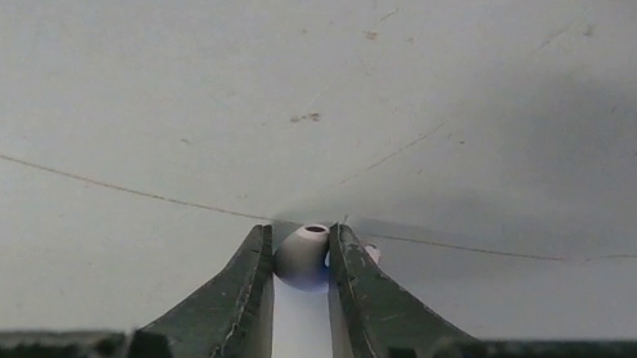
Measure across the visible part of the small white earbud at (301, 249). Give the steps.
Real size ≈ 1.7 cm
Endpoints: (301, 226), (301, 289)
Size in the image = 289 - 226 = 63 px
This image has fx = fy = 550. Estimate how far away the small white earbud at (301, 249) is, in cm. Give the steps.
Distance = focal length · real size / size in the image = 550 · 1.7 / 63 = 14.8 cm
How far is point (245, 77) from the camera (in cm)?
13.6
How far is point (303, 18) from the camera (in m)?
0.13
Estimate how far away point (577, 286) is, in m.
0.19
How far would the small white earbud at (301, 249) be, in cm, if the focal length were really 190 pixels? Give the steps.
Distance = focal length · real size / size in the image = 190 · 1.7 / 63 = 5.1 cm
